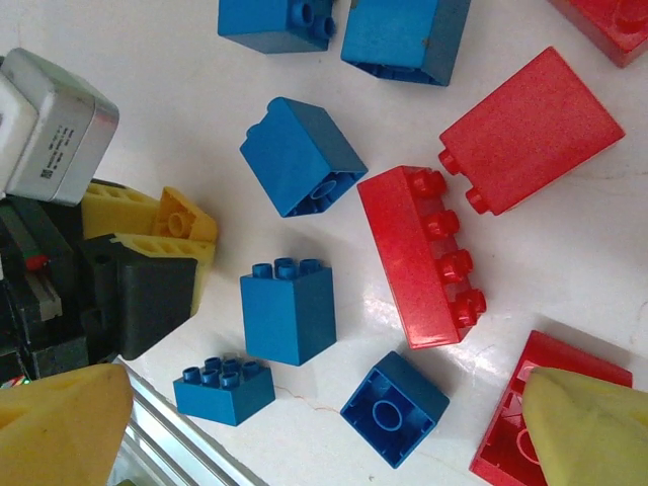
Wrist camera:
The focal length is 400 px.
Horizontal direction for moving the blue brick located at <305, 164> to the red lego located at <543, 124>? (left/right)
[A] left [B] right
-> [B] right
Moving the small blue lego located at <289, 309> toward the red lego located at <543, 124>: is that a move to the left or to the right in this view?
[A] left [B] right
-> [B] right
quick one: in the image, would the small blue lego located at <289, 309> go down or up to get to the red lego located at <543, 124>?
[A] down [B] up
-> [B] up
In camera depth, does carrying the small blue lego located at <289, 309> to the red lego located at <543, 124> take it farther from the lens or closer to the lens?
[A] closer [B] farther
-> [A] closer
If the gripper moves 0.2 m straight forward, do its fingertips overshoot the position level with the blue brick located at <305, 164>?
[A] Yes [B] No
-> [A] Yes
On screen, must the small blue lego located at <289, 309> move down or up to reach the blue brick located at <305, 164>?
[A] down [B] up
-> [B] up
